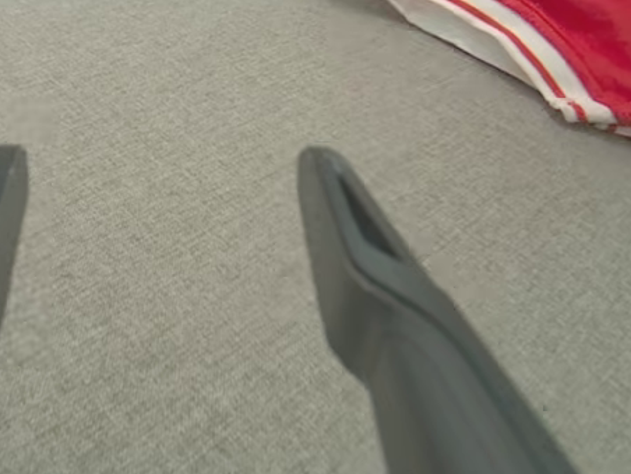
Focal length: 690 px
Of point (218, 204) and point (38, 7), which one is farther from the camera?
Point (38, 7).
Would you say point (39, 9) or point (62, 168) is farther from the camera?
Point (39, 9).
What's the length of the vector from point (62, 168) to point (395, 132) in inches?
~5.4 in.
From this vantage point, how far off is point (395, 132) in inches?
~11.4 in.
how far away is point (85, 85) from the camera in this shot
(Unit: inches)
~10.3 in.
distance from point (85, 85) to point (39, 9) in inches?
~3.4 in.
Depth of point (221, 395) from the viewer in inches?
~7.0 in.
